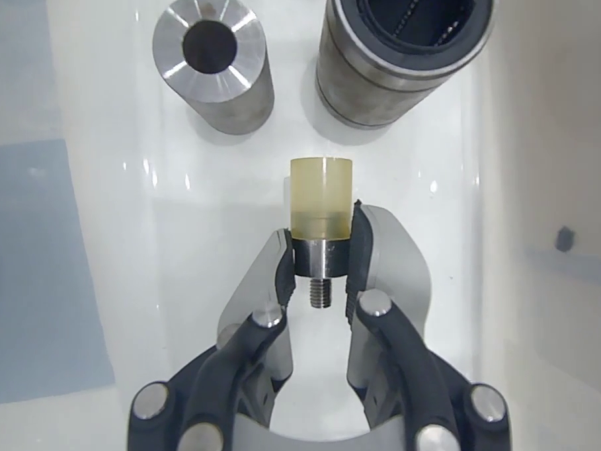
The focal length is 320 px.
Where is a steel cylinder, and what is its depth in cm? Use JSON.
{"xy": [211, 69], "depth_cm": 11.0}
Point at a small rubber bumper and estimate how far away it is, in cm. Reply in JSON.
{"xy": [322, 197], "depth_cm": 11.6}
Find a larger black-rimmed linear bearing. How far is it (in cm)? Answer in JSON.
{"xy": [408, 14], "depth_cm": 11.9}
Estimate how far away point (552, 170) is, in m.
0.130
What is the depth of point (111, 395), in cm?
16.0
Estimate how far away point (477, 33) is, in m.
0.091
